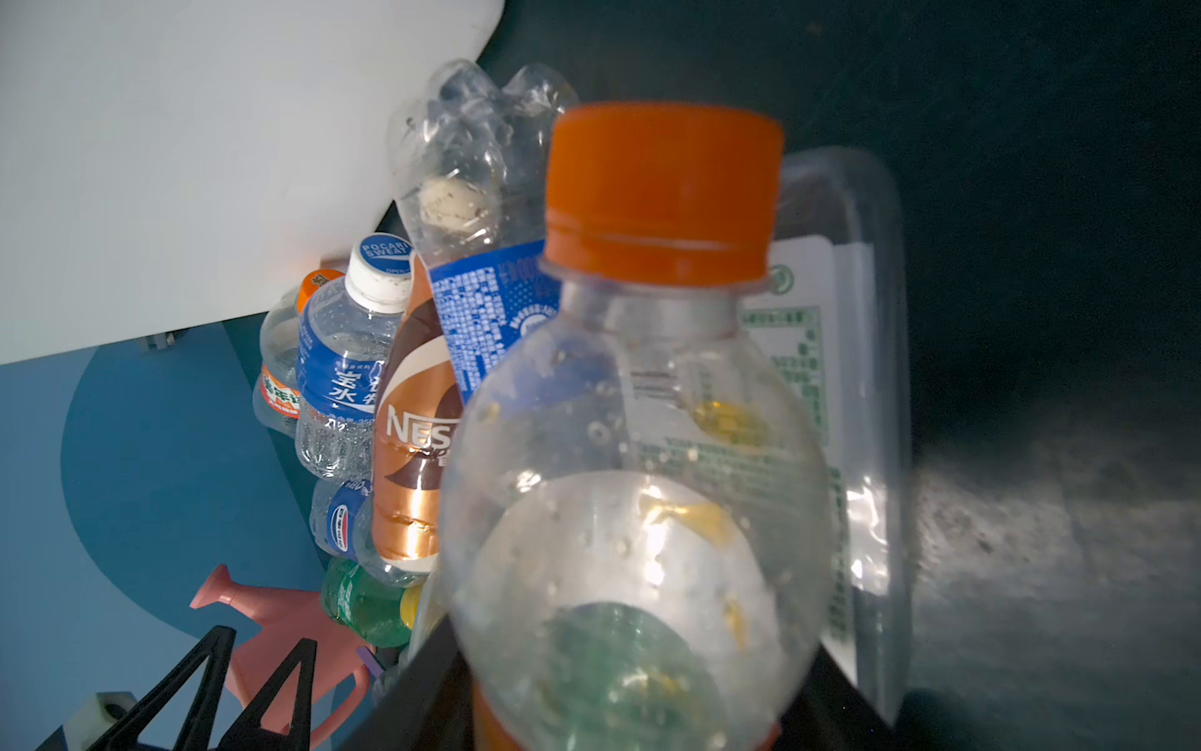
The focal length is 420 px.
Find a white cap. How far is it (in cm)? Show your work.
Pixel: (381, 270)
Edges: (373, 311), (388, 234)
Size in pixels = sqrt((388 - 373)**2 + (311 - 234)**2) = 78 px
Actual size ~ 3.3 cm
Depth = focal length * actual size / size in pixels = 420 * 3.3 / 78 = 17.8 cm
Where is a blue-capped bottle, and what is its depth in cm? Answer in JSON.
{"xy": [356, 308], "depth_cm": 19.3}
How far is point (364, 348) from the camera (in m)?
0.196
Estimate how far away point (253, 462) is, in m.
0.612
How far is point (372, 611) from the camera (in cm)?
27.4
